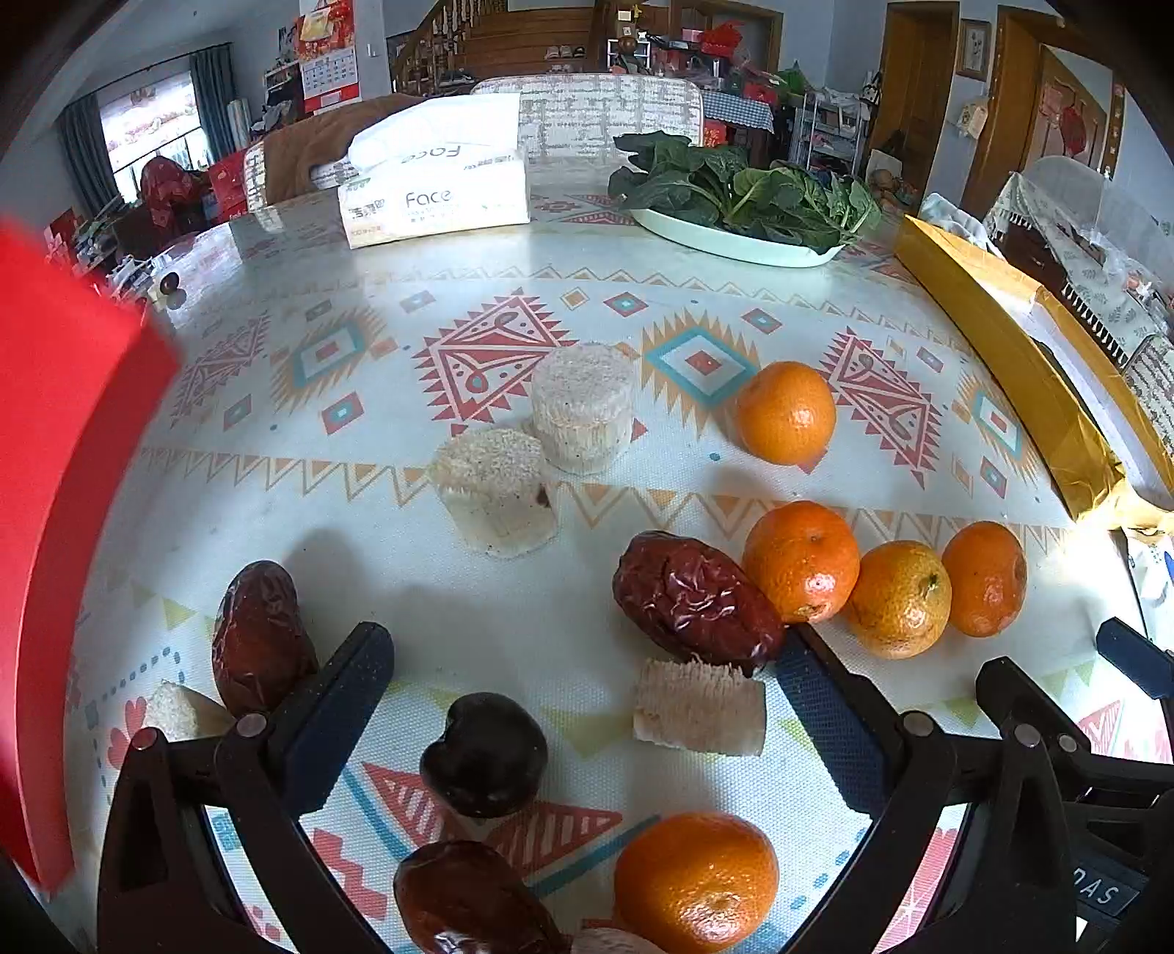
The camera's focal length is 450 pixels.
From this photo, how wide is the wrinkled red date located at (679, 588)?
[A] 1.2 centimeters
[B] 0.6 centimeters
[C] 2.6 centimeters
[C]

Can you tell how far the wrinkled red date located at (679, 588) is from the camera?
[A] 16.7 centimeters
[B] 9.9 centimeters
[B]

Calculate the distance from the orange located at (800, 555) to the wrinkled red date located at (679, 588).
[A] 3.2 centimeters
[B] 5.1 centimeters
[A]

